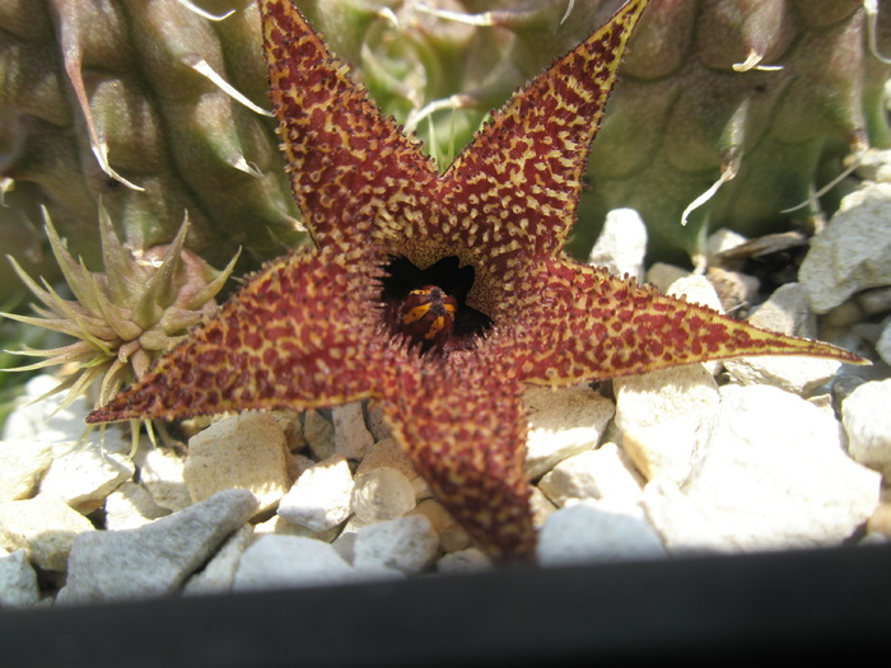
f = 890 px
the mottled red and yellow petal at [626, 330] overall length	1.9 centimetres
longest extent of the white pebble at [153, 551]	1.1 centimetres
